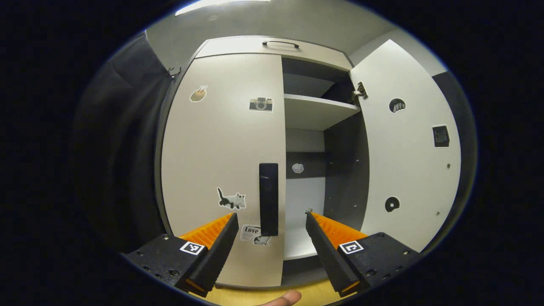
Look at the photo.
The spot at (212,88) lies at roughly 236 mm from the camera.
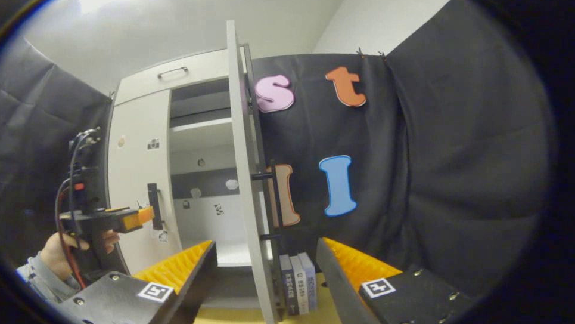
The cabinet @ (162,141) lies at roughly 436 mm from the camera.
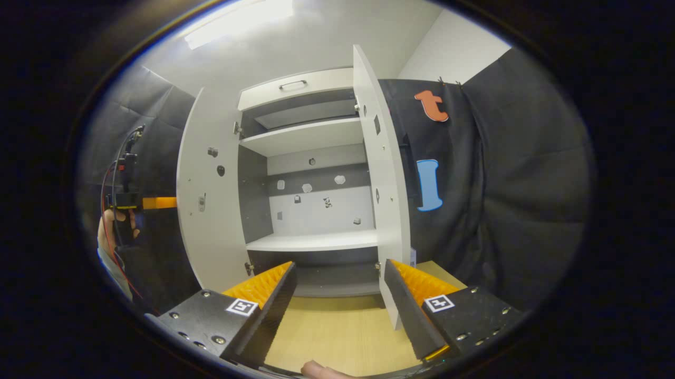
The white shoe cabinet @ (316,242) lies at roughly 599 mm from the camera.
